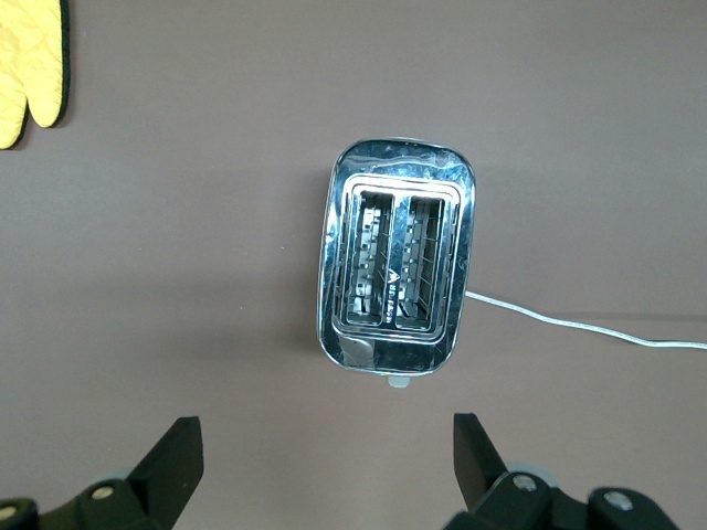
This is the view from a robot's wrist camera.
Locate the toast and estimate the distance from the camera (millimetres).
The camera can't see the toast from here.

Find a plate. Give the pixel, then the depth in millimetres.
I'd need a view that shows the plate, and this one doesn't.

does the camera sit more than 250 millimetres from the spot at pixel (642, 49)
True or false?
True.

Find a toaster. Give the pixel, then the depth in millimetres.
(396, 265), 453 millimetres

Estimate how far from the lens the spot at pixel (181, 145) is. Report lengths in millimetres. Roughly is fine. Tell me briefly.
Somewhere near 613 millimetres.

